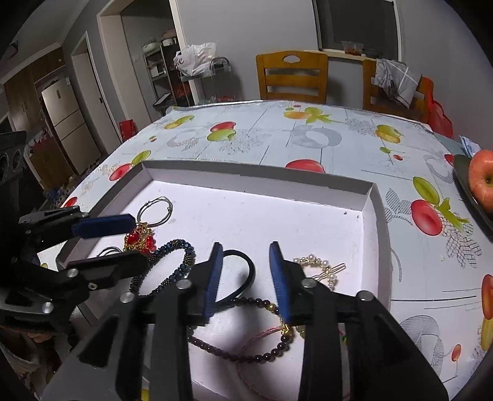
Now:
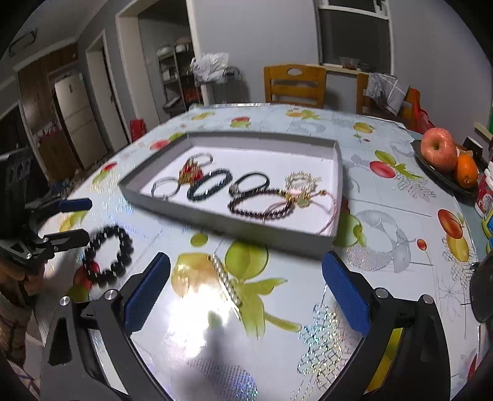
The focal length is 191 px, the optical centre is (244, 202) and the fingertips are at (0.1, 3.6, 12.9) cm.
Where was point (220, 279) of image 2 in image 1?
out of view
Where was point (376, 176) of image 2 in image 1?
[421, 235]
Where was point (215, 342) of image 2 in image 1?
out of view
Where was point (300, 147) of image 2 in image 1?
[310, 192]
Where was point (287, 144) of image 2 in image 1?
[289, 185]
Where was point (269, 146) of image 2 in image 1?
[259, 187]
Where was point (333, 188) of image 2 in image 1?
[365, 278]
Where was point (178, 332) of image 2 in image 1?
out of view
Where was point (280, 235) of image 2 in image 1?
out of view
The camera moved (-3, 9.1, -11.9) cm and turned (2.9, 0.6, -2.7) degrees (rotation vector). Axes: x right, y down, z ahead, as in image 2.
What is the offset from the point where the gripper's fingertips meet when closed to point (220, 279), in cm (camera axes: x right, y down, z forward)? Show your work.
Match in image 1: out of view, so can't triangulate
Estimated depth: about 16.1 cm
Right of the camera: about -2.2 cm
Down from the camera: about 6.9 cm
From the fingertips = (right, down, depth) - fingertips = (-2.2, 6.9, 16.1) - (0.1, 3.6, 12.9) = (-2.3, 3.3, 3.2) cm
Between the fingers? no
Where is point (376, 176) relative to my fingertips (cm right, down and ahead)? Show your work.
Match in image 1: (421, 235)
Lens distortion: too large to triangulate
Estimated depth: about 24.6 cm
Right of the camera: about 20.9 cm
Down from the camera: about -4.1 cm
From the fingertips = (right, down, depth) - fingertips = (20.9, -4.1, 24.6) - (0.1, 3.6, 12.9) = (20.8, -7.7, 11.7) cm
Between the fingers? no
